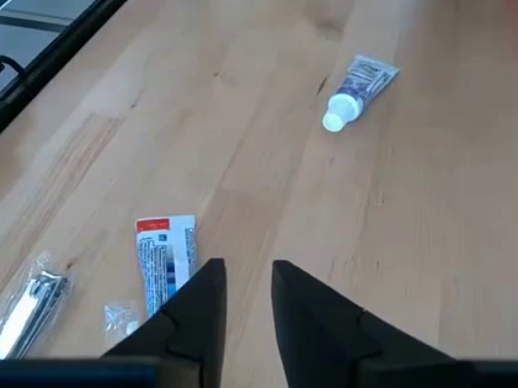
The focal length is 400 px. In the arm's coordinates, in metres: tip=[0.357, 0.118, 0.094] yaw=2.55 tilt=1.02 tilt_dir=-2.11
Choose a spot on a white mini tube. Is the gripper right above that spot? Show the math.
White mini tube: at (370, 75)
Going straight down, the gripper lands at: (254, 382)
Gap right in the picture ≈ 0.103 m
Gap up in the picture ≈ 0.220 m
Picture right, in the arm's axes = (cos(yaw), sin(yaw)) = (cos(2.55), sin(2.55)) = (-0.830, 0.558)
Picture up, in the arm's axes = (-sin(yaw), cos(yaw)) = (-0.558, -0.830)
Move = gap right × picture right + gap up × picture up = 0.103 × (-0.830, 0.558) + 0.220 × (-0.558, -0.830) = (-0.208, -0.125) m
Goal = tip + move = (0.357, 0.118) + (-0.208, -0.125) = (0.149, -0.007) m
Length of the move = √((-0.208)² + (-0.125)²) = 0.243 m
Lined up (within 0.02 m)? 0.243 ≥ 0.02, so no
